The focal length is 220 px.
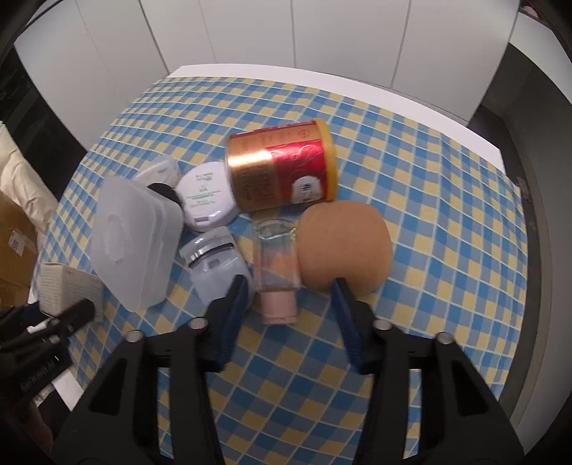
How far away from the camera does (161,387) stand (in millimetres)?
108

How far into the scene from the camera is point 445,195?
153 mm

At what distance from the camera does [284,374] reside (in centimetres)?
11.3

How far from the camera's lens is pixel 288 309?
0.375 feet

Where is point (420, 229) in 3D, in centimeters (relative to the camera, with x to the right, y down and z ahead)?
(10.0, 0.3, 14.4)

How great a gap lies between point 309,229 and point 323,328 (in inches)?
2.45

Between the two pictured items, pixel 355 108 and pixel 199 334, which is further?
pixel 355 108

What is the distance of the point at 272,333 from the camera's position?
12.5 centimetres

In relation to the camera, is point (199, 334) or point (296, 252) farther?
point (296, 252)

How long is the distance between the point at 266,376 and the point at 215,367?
6.8cm

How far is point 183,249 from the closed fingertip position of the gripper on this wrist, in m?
0.072

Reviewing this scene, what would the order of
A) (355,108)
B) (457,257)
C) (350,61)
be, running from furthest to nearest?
(350,61), (355,108), (457,257)

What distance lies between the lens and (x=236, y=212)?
0.497 feet

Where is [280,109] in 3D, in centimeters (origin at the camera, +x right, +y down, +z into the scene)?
(-0.8, -11.8, 20.4)

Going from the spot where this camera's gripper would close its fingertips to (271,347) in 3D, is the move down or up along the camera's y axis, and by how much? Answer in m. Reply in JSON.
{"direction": "down", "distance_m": 0.039}

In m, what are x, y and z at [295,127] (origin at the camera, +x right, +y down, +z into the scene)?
(0.004, -0.057, 0.119)

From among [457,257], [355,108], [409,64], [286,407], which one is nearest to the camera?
[286,407]

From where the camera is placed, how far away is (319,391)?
0.107m

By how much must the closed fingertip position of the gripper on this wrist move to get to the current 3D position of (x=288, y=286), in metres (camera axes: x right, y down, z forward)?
(-0.001, -0.002, -0.011)

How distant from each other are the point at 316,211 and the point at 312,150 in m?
0.037

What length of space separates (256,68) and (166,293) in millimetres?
297

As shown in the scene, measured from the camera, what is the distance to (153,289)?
116 millimetres

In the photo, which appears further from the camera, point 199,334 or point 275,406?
point 275,406

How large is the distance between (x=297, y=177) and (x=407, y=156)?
122mm

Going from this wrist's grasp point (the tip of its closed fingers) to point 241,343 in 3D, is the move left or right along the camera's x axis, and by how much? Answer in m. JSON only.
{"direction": "left", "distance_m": 0.030}

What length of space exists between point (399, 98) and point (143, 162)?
299mm

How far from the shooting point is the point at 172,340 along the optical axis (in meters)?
0.064
